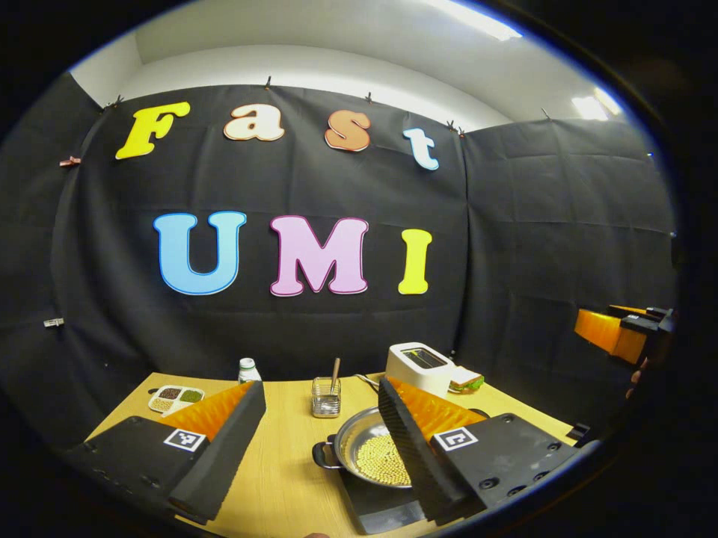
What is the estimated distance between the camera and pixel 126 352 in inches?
19.22

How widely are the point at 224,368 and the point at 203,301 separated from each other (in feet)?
0.942

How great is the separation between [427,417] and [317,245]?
0.775 meters

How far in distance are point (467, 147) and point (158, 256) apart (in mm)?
1585

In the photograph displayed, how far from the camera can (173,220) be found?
0.622 metres

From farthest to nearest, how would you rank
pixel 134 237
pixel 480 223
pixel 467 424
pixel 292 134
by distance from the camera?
pixel 480 223 > pixel 292 134 > pixel 134 237 > pixel 467 424

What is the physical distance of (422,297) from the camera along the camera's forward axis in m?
0.975

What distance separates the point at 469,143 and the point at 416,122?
336mm

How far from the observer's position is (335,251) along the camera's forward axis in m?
0.845

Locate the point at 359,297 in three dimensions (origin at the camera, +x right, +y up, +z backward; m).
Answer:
(0.003, -0.120, -0.875)

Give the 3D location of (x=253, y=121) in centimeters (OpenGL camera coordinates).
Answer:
(-38.3, 67.9, -71.5)

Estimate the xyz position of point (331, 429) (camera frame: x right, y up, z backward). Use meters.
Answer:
(-0.047, -0.449, -0.465)

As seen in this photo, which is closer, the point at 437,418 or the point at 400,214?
the point at 437,418

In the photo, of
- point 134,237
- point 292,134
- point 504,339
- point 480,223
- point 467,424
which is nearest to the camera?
point 467,424

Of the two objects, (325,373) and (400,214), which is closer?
(325,373)

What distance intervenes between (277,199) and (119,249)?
2.054ft

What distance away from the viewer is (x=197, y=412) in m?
0.074

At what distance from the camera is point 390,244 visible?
0.932 meters

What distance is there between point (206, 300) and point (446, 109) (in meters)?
1.768

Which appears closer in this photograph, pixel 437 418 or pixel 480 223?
pixel 437 418

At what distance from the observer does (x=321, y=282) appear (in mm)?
822

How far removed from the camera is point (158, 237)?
0.589 meters

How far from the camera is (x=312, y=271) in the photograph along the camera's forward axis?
812 mm
